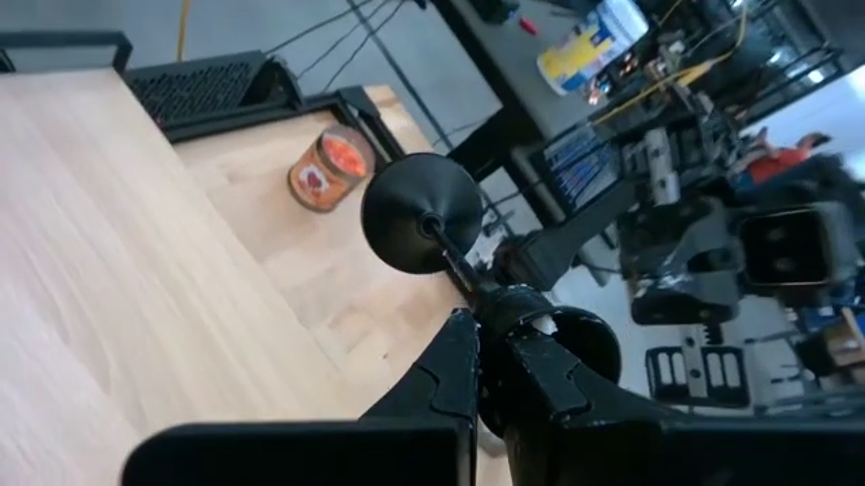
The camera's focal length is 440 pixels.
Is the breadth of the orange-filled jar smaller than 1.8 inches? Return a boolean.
False
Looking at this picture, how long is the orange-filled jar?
I make the orange-filled jar about 4.5 inches.
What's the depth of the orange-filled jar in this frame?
Close to 20.0 inches.
